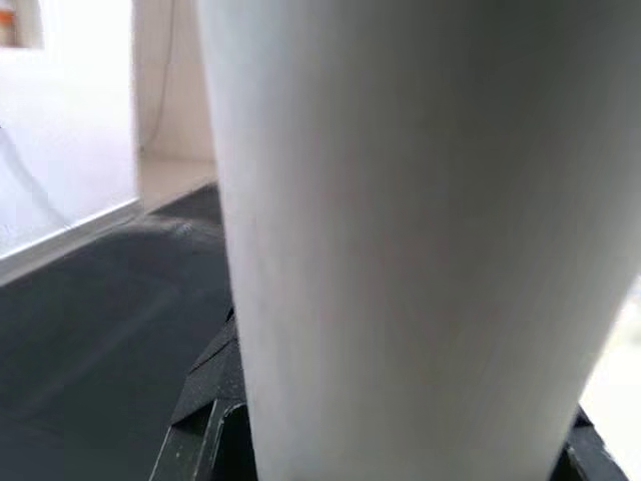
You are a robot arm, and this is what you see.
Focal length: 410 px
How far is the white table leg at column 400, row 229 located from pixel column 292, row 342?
Straight-line distance, the white table leg at column 400, row 229 to pixel column 292, row 342: 22 mm.

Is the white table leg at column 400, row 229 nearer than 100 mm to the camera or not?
yes

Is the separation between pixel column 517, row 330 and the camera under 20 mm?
no

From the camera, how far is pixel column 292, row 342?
The image puts pixel column 292, row 342 at a depth of 54 mm.

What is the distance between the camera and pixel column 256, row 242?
The camera sees pixel column 256, row 242 at a depth of 53 mm.

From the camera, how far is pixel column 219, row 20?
Pixel column 219, row 20 appears at a camera distance of 46 mm.

